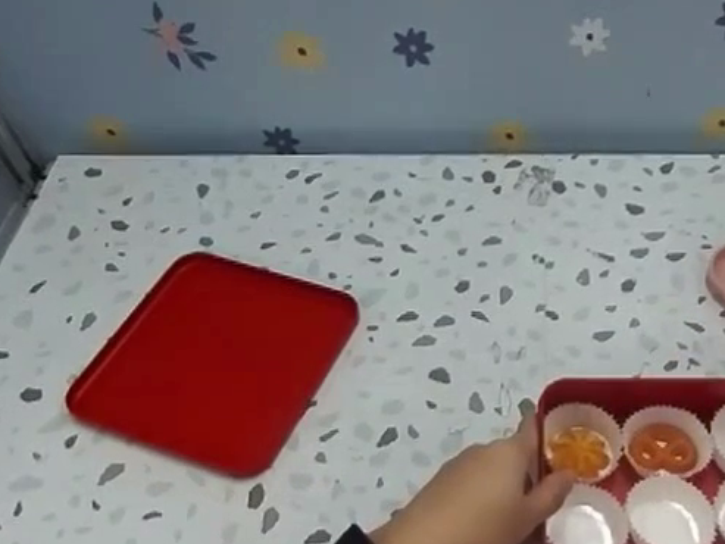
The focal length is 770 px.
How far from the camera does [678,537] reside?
469 millimetres

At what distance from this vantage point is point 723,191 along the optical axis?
71.2 centimetres

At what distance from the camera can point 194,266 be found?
0.741 metres

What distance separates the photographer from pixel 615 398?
534 mm

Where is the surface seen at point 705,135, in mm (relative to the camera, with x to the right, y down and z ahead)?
(343, -139, 758)

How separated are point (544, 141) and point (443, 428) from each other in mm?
349

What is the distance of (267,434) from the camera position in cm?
61.2

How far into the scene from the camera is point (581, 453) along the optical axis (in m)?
0.537

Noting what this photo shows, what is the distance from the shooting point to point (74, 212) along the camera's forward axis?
82.6 cm

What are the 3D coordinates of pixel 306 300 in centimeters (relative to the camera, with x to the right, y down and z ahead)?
(-4.8, 2.6, 70.0)

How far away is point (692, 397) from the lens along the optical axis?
52.6cm

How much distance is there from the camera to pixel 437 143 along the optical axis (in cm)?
81.2

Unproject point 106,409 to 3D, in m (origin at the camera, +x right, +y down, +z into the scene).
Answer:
(-0.201, 0.112, 0.650)
